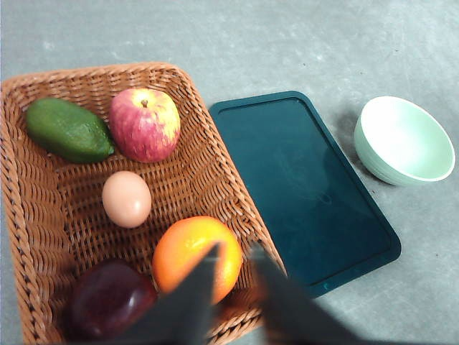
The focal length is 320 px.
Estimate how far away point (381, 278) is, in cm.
38.1
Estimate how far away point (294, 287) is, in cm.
9.0
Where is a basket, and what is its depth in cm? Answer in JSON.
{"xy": [43, 236], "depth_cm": 27.1}
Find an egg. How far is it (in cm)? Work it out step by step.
Pixel: (126, 198)
Edges: (126, 171), (126, 228)
Size in the image = 228 - 171 = 57 px
Physical size: about 5.5 cm
Distance = focal length * physical size / size in the image = 320 * 5.5 / 57 = 30.9 cm
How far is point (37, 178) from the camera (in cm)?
30.2
